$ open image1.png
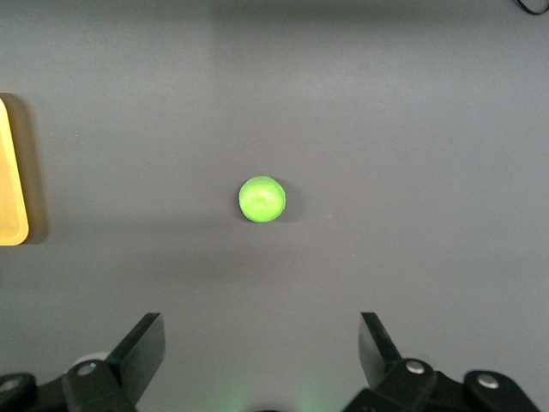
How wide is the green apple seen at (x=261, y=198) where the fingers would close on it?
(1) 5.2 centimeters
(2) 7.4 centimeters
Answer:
(2)
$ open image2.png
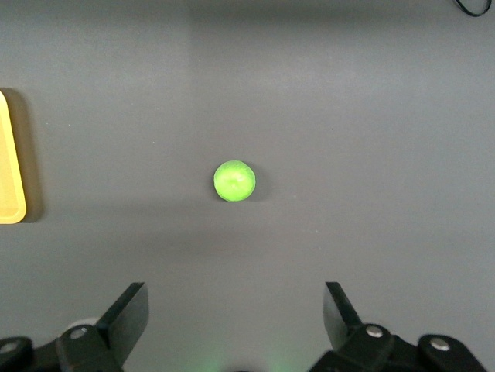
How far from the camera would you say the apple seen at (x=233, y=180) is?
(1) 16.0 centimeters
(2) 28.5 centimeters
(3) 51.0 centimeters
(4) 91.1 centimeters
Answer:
(3)
